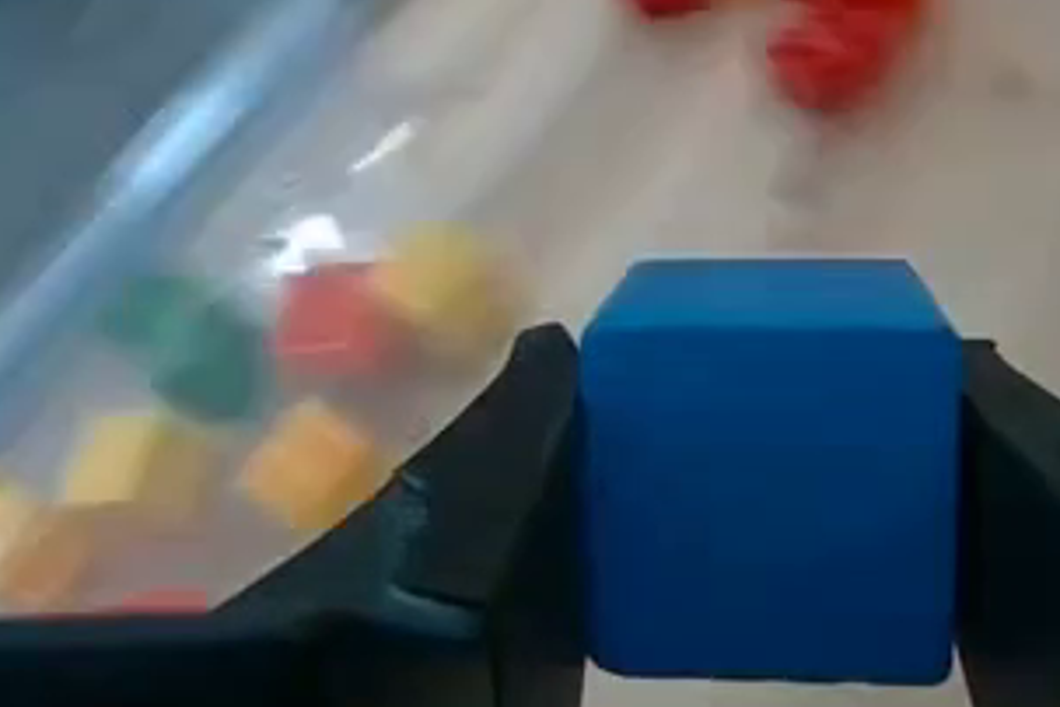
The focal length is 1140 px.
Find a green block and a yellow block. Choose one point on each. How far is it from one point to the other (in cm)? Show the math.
Green block: at (183, 334), depth ≈ 31.1 cm
Yellow block: at (316, 470), depth ≈ 33.7 cm
Difference in the image plane ≈ 5.2 cm
Depth difference = 33.7 - 31.1 = 2.6 cm
Distance = √(difference in the image plane² + depth difference²) = √(5.2² + 2.6²) = 5.8 cm
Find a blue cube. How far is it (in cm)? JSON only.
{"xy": [774, 369], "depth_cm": 8.8}
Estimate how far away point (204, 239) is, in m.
0.286
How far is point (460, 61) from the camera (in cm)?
45.2
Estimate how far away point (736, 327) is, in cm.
8.8
